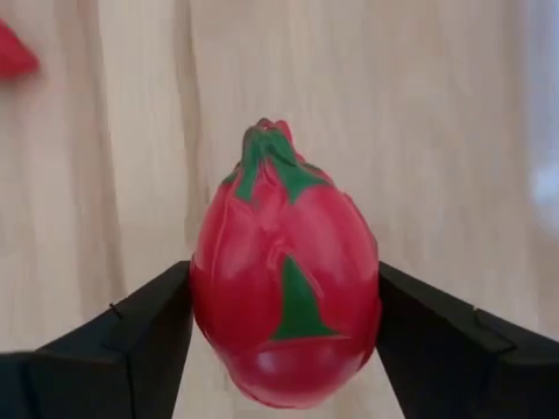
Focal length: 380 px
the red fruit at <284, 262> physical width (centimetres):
4.5
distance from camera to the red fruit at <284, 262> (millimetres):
78
